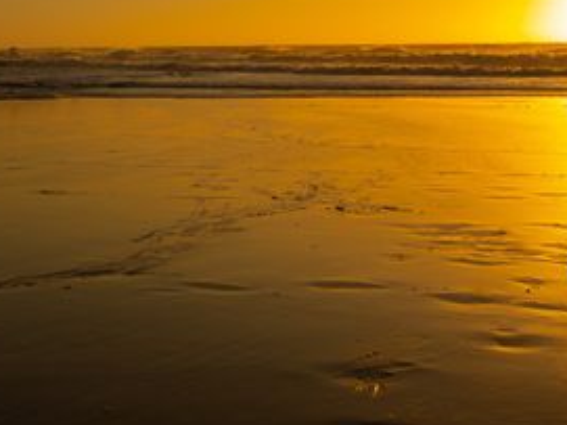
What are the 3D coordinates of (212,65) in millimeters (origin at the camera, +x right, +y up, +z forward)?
(-3818, 7846, 49007)

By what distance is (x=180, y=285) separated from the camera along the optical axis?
511 centimetres

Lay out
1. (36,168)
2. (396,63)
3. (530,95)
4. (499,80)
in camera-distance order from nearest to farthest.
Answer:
(36,168) → (530,95) → (499,80) → (396,63)

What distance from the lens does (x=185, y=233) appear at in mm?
6533

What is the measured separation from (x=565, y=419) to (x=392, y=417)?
59cm

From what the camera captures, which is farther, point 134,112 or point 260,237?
point 134,112

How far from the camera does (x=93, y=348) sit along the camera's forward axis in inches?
158

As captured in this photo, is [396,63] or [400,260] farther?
[396,63]

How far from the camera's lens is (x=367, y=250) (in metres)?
6.11

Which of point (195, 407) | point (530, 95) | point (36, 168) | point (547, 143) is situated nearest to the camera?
point (195, 407)

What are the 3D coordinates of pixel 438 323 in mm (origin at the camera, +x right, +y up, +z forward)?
(725, -513, 4500)

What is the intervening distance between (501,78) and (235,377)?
32.6 m

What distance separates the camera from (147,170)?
31.7ft

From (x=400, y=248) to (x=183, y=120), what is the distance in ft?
34.7

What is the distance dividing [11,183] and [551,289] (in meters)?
5.42

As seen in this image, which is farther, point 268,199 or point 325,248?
point 268,199

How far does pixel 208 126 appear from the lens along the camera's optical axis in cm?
1504

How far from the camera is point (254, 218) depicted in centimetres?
715

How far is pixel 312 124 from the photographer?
1566 cm

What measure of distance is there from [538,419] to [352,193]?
5187 mm

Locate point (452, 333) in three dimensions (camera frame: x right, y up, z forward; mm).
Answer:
(763, -539, 4332)

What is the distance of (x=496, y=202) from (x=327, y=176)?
75.6 inches

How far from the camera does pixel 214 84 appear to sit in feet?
100
